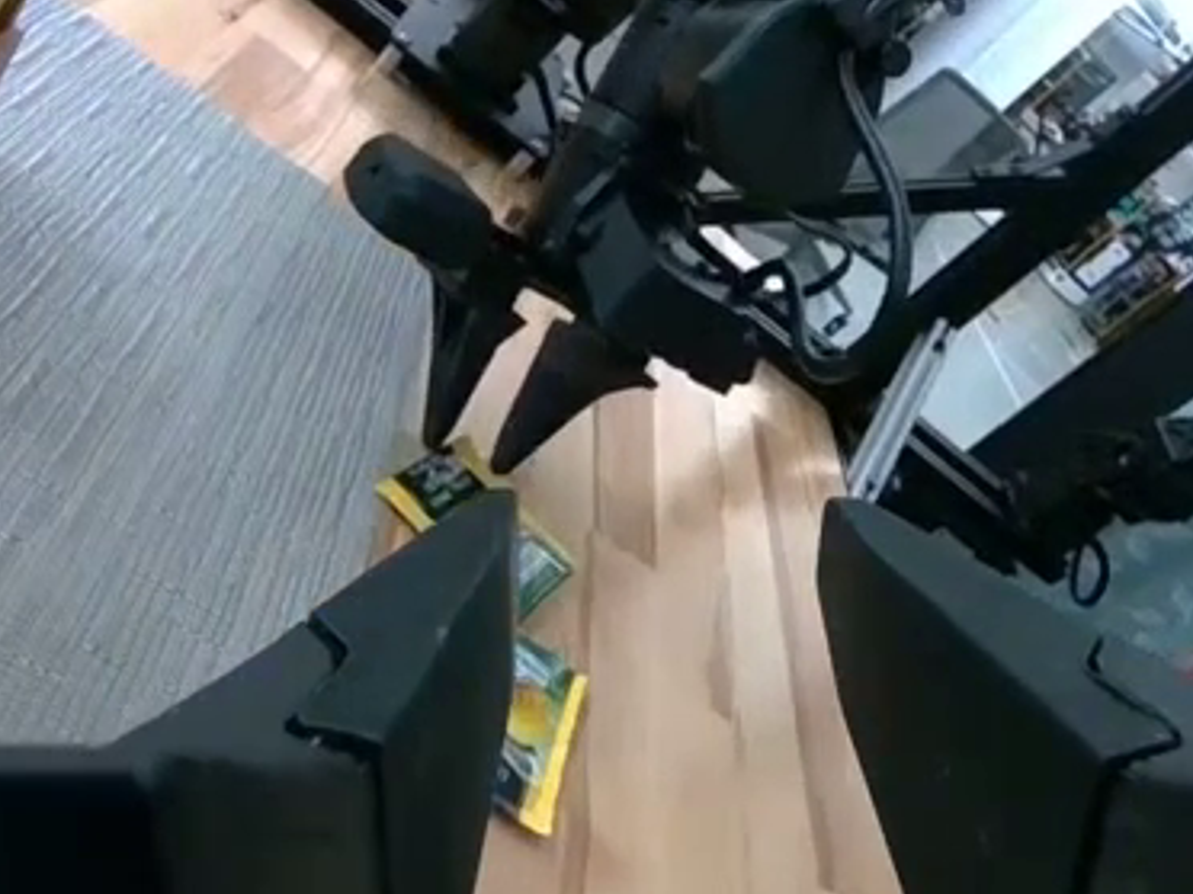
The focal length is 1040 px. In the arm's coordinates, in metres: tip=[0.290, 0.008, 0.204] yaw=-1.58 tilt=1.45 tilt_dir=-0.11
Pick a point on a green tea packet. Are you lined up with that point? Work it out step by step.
Green tea packet: pixel (549, 684)
Spot straight below the gripper: below the picture
Error right in the picture ≈ 0.117 m
Error up in the picture ≈ 0.200 m
Picture right, in the arm's axes = (cos(yaw), sin(yaw)) = (cos(-1.58), sin(-1.58)) = (-0.009, -1.000)
Picture up, in the arm's axes = (-sin(yaw), cos(yaw)) = (1.000, -0.009)
Move = error right × picture right + error up × picture up = 0.117 × (-0.009, -1.000) + 0.200 × (1.000, -0.009) = (0.199, -0.119) m
Goal = tip + move = (0.290, 0.008) + (0.199, -0.119) = (0.489, -0.111) m
Length of the move = √(0.199² + (-0.119)²) = 0.232 m
Lined up (within 0.02 m)? 0.232 ≥ 0.02, so no
